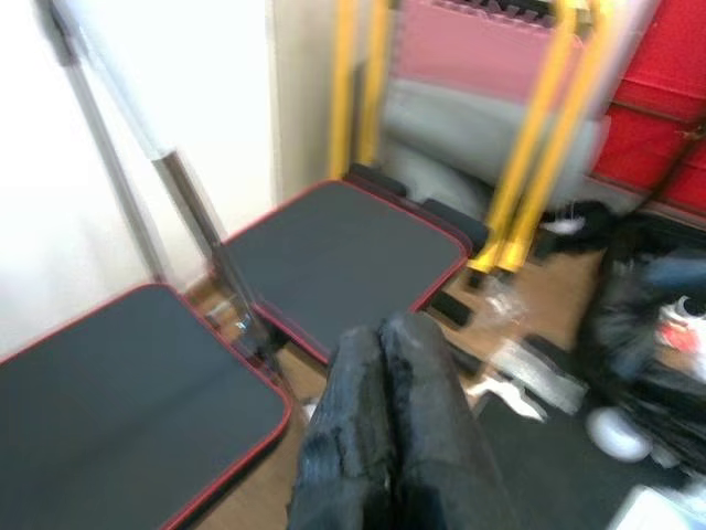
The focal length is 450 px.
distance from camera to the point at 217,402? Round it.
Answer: Roughly 47 cm
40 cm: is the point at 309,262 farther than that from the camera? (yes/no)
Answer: Yes
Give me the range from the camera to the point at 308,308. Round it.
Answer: Roughly 57 cm
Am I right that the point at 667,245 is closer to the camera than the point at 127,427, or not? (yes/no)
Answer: No
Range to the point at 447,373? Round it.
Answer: Roughly 8 cm
